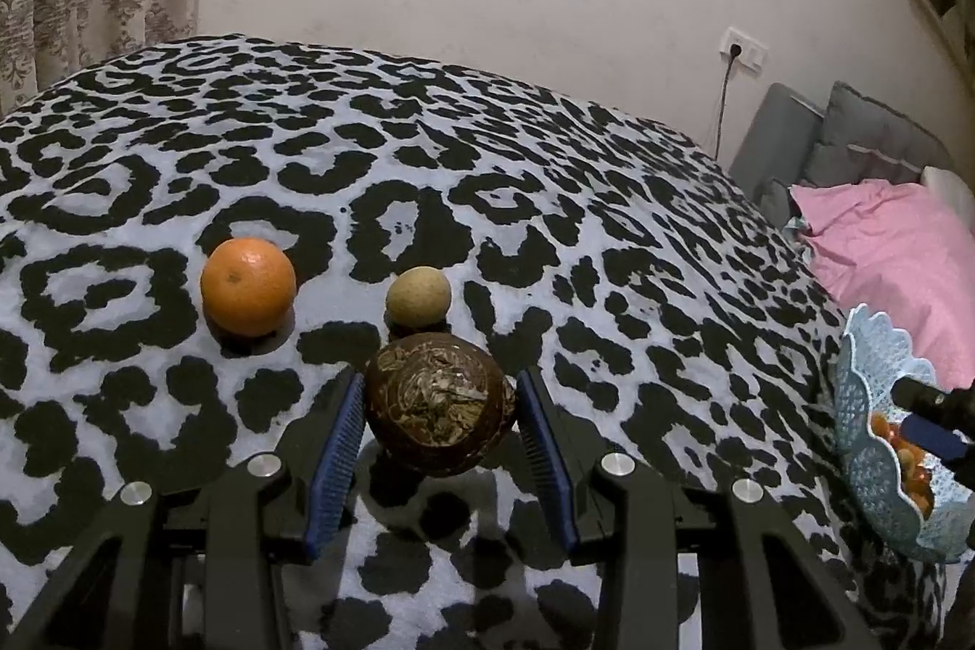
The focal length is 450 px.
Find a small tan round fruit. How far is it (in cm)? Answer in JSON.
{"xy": [418, 299], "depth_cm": 18.3}
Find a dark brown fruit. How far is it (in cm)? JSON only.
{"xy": [439, 397], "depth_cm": 10.7}
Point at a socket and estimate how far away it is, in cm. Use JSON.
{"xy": [754, 56], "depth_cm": 102.0}
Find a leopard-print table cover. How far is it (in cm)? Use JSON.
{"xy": [342, 158], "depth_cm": 26.6}
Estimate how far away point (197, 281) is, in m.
0.18
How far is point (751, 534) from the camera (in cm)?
5.1
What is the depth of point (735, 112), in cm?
113.7
